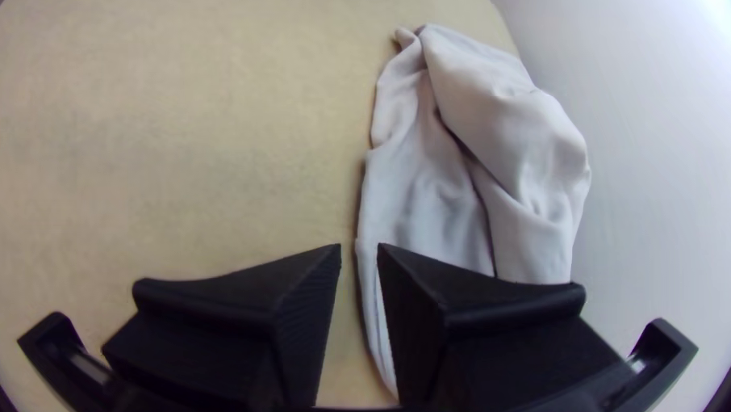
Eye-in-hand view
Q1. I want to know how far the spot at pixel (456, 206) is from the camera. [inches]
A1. 6.4

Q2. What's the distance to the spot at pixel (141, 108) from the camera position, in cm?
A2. 8.6

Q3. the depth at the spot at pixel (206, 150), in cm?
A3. 10.5

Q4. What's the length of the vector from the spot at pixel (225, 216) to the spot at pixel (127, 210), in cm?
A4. 4.4

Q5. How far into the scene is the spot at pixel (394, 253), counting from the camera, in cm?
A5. 8.5

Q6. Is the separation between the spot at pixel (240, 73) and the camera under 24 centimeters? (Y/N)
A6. Y

